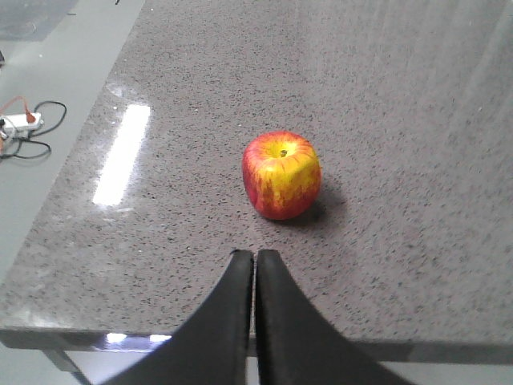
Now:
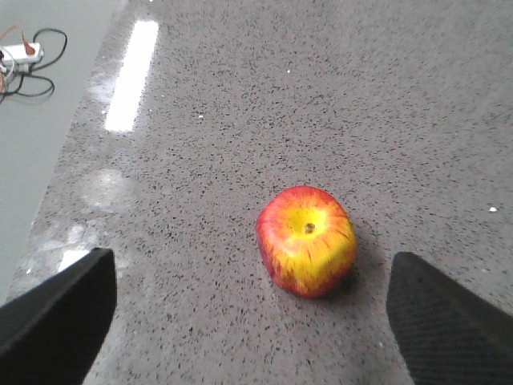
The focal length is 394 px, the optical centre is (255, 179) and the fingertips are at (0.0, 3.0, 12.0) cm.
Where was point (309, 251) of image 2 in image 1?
[282, 164]
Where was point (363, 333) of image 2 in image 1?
[329, 247]
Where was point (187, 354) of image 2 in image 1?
[184, 264]
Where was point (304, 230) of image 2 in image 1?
[279, 154]
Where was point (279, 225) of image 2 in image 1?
[259, 152]
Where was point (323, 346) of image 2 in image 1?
[297, 256]
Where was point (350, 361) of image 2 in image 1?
[319, 265]
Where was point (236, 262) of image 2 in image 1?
[225, 203]
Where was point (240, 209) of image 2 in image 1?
[228, 169]
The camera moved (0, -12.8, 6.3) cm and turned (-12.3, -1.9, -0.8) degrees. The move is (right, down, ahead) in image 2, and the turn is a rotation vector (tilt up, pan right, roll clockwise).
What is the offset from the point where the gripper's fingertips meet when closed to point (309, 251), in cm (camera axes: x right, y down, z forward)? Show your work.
In image 1: (282, 164)
Lens distortion: small
Corrected for the turn = (282, 164) rotated by (12.3, 1.9, 0.8) degrees = (297, 78)
Shift in y = 78 - 251 = -173 px
Pixels from centre = 78 - 179 = -101 px
Depth = (focal length × move down - pixels from centre × move ahead) / shift = (394 × (-12.8) - (-101) × 6.3) / (-173) = (-5043.2 - (-636.3)) / (-173) = -4406.9 / (-173) = 25.5 cm
Right of the camera = (x - centre x) × depth / focal length = (309 - 255) × 25.5 / 394 = 3.5 cm
Down from the camera = (y - centre y) × depth / focal length = (251 - 179) × 25.5 / 394 = 4.7 cm
From the fingertips = (right, down, depth) - fingertips = (3.5, 4.7, 25.5) - (0.0, 3.0, 12.0) = (3.5, 1.7, 13.5) cm
If I closed now, would that point be between the fingertips? no
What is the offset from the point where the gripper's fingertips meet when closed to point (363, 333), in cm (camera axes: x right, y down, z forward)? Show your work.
In image 1: (329, 247)
Lens distortion: small
Corrected for the turn = (329, 247) rotated by (12.3, 1.9, 0.8) degrees = (341, 163)
Shift in y = 163 - 333 = -170 px
Pixels from centre = 163 - 179 = -16 px
Depth = (focal length × move down - pixels from centre × move ahead) / shift = (394 × (-12.8) - (-16) × 6.3) / (-170) = (-5043.2 - (-100.8)) / (-170) = -4942.4 / (-170) = 29.1 cm
Right of the camera ≈ 7.9 cm
Down from the camera ≈ 11.2 cm
From the fingertips = (right, down, depth) - fingertips = (7.9, 11.2, 29.1) - (0.0, 3.0, 12.0) = (7.9, 8.2, 17.1) cm
If I closed now, would that point be between the fingertips? no
